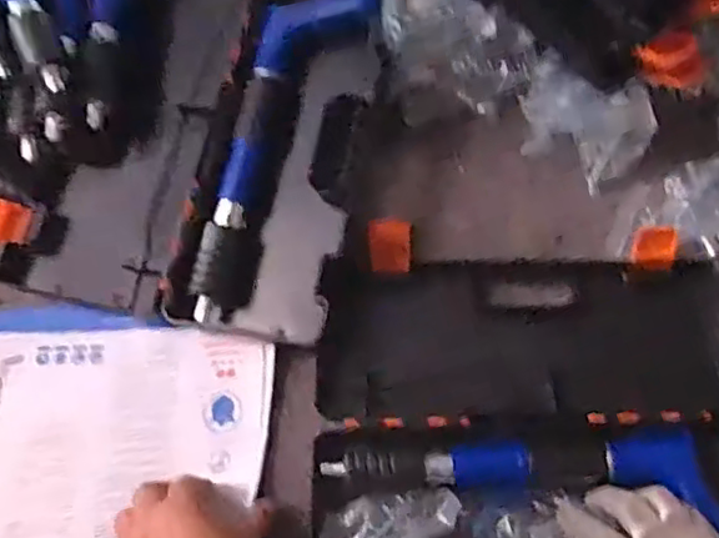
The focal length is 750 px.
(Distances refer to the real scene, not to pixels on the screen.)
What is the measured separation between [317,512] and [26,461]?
0.241 metres

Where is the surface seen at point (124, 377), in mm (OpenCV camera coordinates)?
(-192, 90, 653)

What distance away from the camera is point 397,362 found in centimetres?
61.0

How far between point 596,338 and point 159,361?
0.365 meters

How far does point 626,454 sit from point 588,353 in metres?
0.085

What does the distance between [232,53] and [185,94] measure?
0.062 metres

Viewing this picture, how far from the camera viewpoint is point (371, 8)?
684 millimetres

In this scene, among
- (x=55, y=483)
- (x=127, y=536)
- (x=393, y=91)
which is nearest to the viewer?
(x=127, y=536)

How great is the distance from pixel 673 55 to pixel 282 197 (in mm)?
346

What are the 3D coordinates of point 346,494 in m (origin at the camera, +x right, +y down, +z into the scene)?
(-0.008, 0.171, 0.578)

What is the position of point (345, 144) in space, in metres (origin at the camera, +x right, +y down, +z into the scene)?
(-0.010, -0.104, 0.629)

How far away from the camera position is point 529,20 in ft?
2.123

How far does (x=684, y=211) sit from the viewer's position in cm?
65.0

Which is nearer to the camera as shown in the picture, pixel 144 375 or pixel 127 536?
pixel 127 536

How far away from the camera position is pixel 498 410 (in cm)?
58.5

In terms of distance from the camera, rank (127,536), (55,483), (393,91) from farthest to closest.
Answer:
1. (393,91)
2. (55,483)
3. (127,536)

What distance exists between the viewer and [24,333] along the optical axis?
0.675 metres

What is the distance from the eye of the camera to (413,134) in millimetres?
704

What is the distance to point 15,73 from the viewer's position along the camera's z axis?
68.9cm

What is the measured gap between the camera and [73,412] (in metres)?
0.649

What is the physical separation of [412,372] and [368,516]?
11.3 centimetres

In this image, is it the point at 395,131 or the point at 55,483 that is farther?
the point at 395,131
